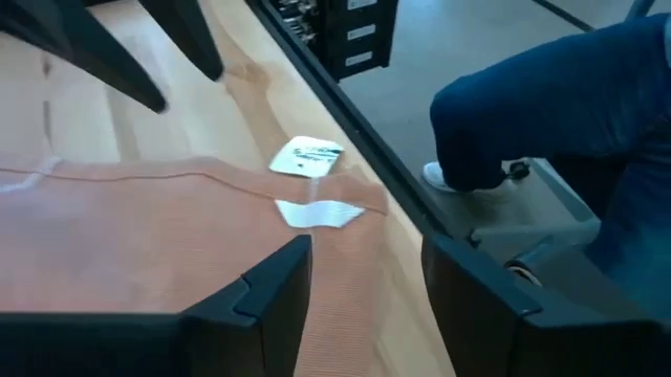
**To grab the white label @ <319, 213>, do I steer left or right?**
Pretty sure it's left.

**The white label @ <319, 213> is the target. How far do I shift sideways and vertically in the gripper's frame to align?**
It's 2.1 cm to the left and 2.4 cm down.

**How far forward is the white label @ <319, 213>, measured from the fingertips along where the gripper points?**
Approximately 8.4 cm.

